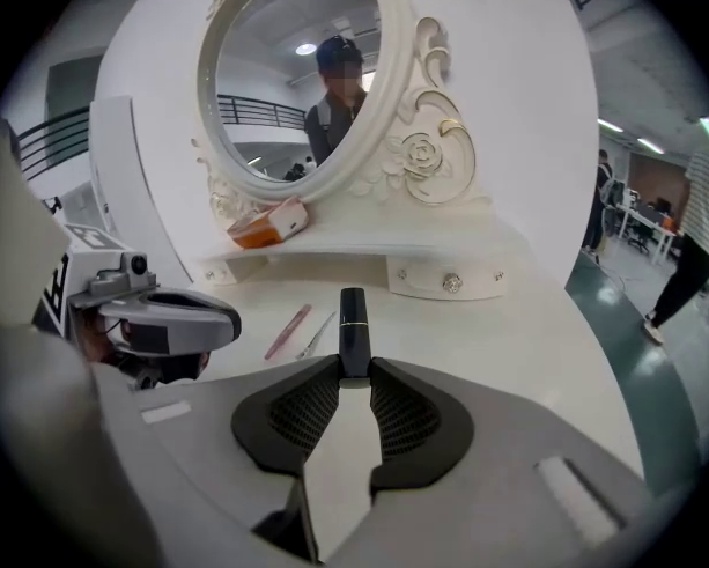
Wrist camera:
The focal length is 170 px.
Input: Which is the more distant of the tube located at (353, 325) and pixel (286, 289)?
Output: Pixel (286, 289).
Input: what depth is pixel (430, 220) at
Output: About 27.0 cm.
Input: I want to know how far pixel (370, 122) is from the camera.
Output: About 20.2 cm.
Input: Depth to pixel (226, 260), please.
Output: About 36.8 cm.
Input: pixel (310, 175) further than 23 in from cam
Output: Nope.
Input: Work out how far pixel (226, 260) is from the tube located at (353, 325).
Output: About 40.5 cm.
